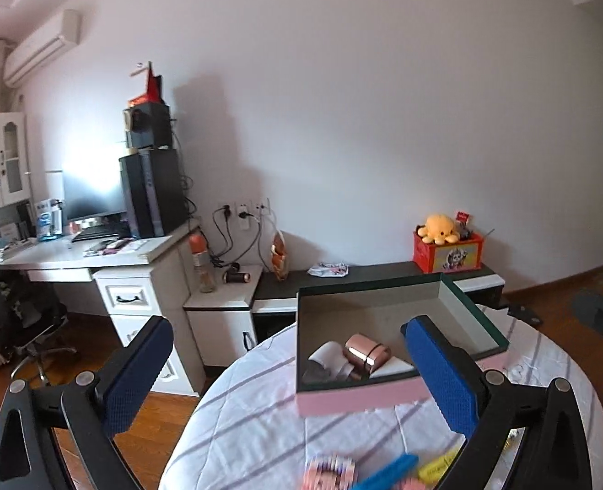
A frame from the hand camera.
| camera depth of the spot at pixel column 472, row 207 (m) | 1.33 |
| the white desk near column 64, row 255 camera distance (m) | 0.97 |
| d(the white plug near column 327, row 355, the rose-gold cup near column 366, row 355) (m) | 0.05 |
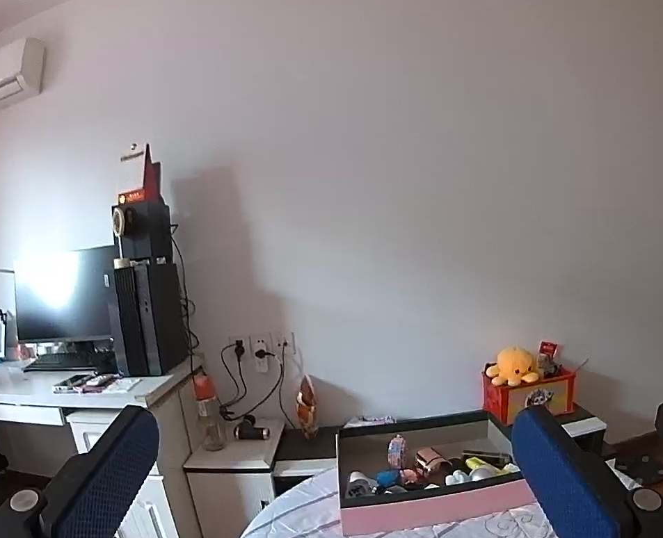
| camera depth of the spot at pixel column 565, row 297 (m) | 1.58 |
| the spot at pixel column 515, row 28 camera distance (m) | 1.59 |
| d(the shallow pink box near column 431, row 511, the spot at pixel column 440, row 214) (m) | 1.27 |
